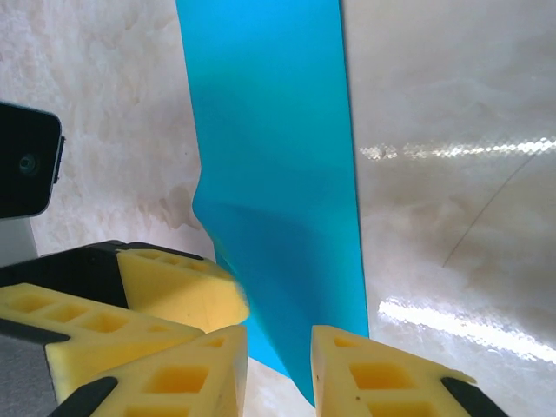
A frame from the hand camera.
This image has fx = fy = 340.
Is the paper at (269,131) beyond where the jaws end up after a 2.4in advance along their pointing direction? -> Yes.
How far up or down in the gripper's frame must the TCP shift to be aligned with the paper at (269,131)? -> 1.6in up.
